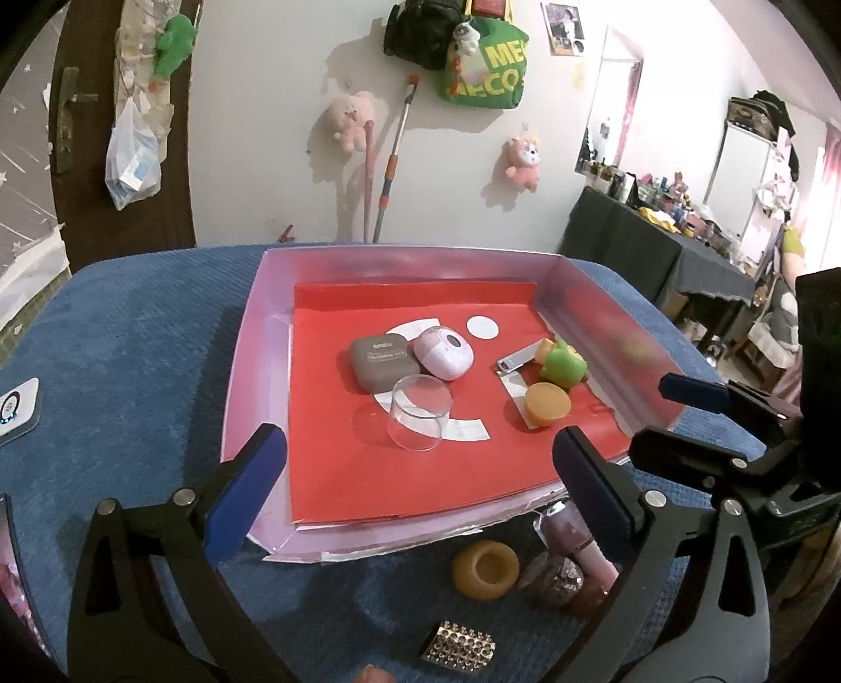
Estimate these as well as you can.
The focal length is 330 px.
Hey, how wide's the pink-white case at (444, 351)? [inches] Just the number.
1.8

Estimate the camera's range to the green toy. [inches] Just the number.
9.7

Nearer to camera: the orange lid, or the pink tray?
pink tray

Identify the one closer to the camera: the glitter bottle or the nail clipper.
glitter bottle

